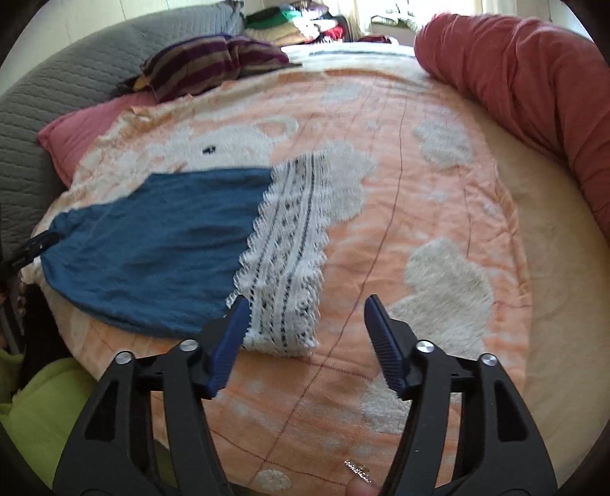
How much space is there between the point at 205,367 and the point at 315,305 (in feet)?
0.314

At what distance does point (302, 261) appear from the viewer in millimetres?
169

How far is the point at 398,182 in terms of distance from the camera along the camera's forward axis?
23.7 cm

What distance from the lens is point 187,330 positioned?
5.89 inches

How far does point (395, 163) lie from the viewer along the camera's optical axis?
26.1cm

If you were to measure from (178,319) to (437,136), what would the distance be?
0.405m

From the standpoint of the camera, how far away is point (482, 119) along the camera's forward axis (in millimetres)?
331

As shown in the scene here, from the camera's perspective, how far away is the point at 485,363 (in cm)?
5.7

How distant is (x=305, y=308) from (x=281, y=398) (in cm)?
6.1

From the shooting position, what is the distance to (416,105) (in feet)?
1.236

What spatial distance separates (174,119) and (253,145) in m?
0.412

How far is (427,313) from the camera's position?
141mm

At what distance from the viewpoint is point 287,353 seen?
5.38 inches

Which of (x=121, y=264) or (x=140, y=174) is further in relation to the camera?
(x=140, y=174)

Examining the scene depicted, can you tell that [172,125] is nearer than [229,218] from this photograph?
No

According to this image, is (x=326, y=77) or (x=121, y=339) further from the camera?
(x=326, y=77)

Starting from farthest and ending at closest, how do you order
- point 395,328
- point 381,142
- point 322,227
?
1. point 381,142
2. point 322,227
3. point 395,328

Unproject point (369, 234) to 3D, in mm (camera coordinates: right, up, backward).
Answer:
(56, 8, -196)

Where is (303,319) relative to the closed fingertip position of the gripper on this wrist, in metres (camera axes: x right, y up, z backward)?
(-0.001, -0.011, -0.013)

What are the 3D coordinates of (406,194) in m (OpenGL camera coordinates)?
(0.107, 0.052, -0.225)

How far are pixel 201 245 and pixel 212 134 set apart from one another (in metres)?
0.312

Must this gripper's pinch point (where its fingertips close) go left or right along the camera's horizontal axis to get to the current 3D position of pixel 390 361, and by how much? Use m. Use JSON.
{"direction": "right", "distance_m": 0.031}

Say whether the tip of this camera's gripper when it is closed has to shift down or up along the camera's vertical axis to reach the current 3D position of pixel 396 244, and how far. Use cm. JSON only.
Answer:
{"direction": "up", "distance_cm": 3.6}

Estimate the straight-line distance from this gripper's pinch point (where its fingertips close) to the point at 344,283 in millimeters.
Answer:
49

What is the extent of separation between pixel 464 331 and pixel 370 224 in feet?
0.400

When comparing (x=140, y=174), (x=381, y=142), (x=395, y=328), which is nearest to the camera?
(x=395, y=328)

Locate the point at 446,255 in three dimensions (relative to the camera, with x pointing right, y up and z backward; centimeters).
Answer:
(11.6, -0.9, -16.7)
